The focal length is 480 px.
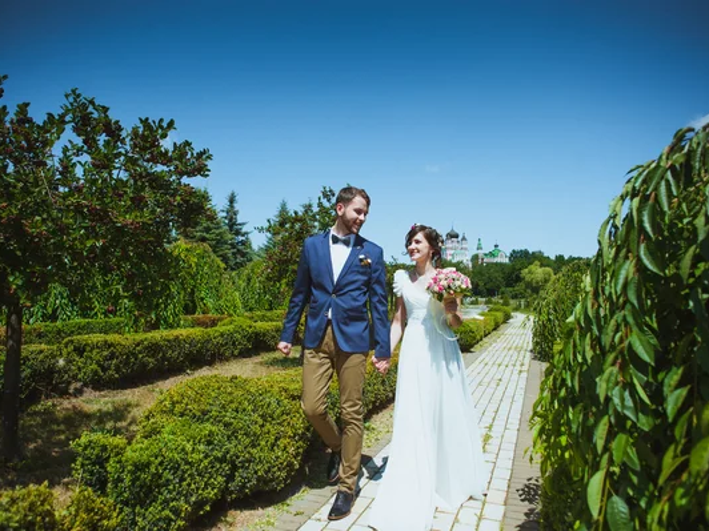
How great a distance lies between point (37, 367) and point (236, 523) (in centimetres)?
525

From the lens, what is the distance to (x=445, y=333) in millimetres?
4010

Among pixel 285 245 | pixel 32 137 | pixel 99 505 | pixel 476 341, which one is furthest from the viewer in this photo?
pixel 476 341

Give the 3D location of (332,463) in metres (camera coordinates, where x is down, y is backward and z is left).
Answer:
(1.74, -4.20, 0.20)

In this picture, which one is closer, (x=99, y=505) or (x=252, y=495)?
(x=99, y=505)

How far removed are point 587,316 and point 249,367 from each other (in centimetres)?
976

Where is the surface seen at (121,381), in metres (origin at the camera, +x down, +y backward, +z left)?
(2.17, -8.88, 4.36)

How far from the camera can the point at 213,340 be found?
36.3 ft

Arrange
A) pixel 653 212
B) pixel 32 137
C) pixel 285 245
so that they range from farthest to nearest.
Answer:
pixel 285 245 > pixel 32 137 > pixel 653 212

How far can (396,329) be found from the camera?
430 centimetres

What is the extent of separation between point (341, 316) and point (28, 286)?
2399 millimetres

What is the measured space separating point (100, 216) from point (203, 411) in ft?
5.82

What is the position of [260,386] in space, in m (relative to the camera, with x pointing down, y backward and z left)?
(1.08, -4.26, 0.84)

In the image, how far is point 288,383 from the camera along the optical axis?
15.1 ft

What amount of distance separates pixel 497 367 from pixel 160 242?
9179 mm

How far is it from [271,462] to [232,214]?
42.7 metres

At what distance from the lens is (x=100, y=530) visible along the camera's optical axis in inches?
94.0

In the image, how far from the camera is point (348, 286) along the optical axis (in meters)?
3.81

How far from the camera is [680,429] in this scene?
1.38 meters

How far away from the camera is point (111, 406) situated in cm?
709

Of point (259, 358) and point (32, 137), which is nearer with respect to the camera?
point (32, 137)

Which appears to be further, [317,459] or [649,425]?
[317,459]

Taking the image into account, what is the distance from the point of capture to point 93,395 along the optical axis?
7812mm
